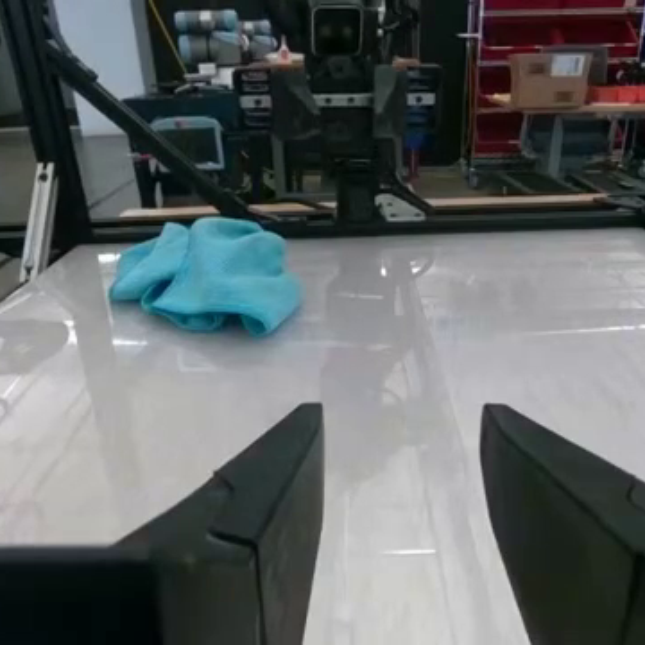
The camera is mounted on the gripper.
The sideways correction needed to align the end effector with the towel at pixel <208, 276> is 0.128 m left.
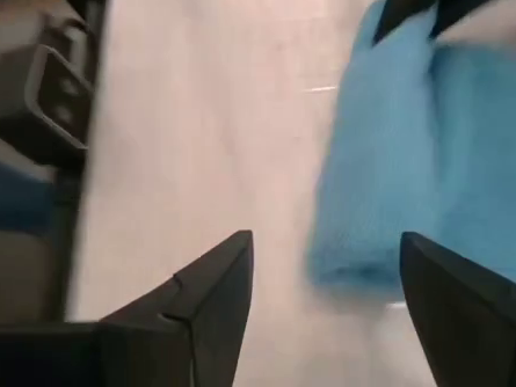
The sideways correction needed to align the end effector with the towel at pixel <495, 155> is 0.089 m right.
